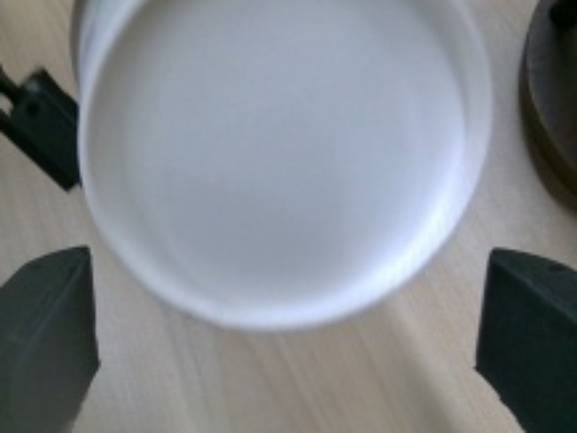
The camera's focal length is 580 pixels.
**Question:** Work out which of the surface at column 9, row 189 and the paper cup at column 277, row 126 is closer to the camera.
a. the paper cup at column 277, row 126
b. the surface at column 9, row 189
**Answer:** a

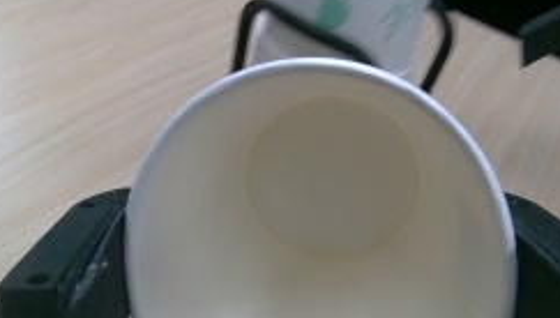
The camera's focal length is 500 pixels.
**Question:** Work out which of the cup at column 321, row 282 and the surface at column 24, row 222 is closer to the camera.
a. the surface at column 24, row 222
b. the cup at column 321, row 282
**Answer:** b

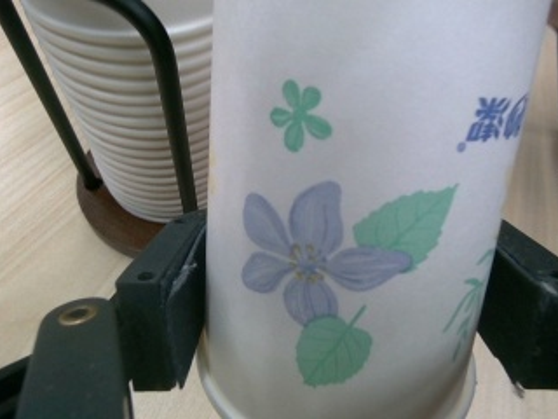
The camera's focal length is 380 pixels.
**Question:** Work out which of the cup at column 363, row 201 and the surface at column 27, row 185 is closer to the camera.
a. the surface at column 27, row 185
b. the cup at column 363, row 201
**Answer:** b

